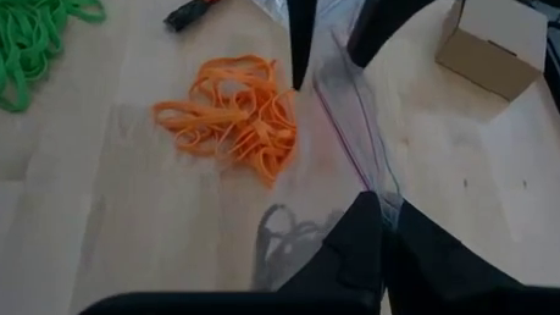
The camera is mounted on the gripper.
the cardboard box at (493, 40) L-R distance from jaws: right 15.1 centimeters
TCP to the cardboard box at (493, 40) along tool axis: 32.5 centimeters
